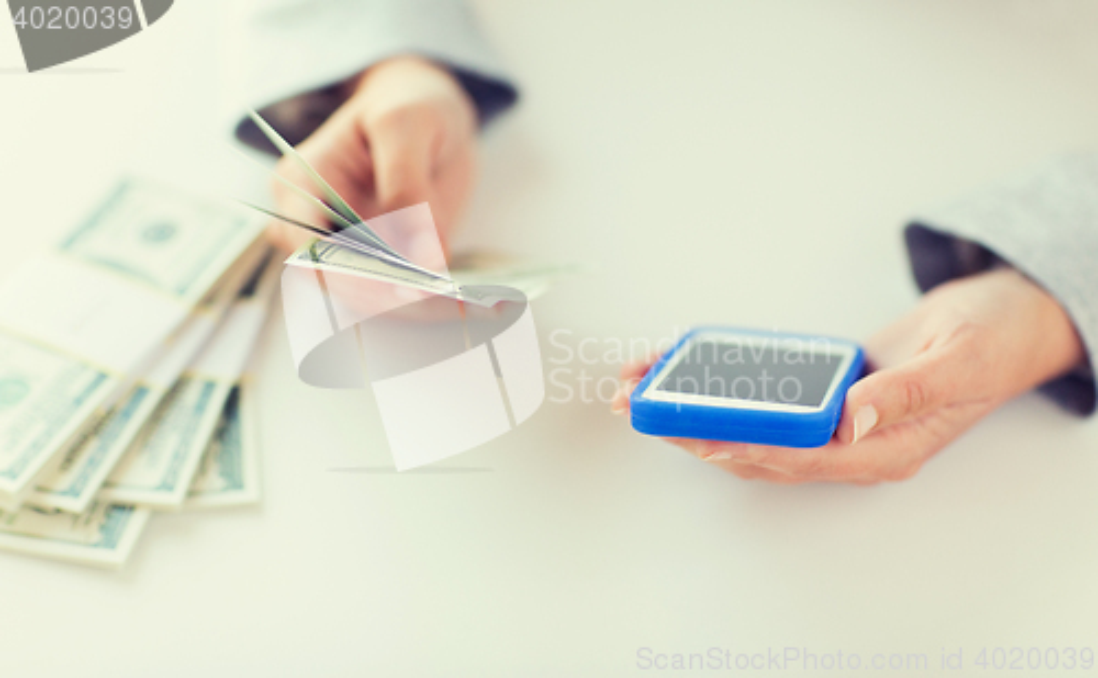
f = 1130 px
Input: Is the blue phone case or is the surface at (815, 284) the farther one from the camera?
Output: That would be the surface at (815, 284).
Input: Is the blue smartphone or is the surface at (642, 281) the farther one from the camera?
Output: That would be the surface at (642, 281).
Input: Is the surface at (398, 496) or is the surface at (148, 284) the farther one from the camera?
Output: That would be the surface at (148, 284).
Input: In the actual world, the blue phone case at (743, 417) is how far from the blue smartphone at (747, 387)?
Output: Roughly 4.0 cm.
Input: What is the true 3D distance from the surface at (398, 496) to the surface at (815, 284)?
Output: 27.3 cm or so.
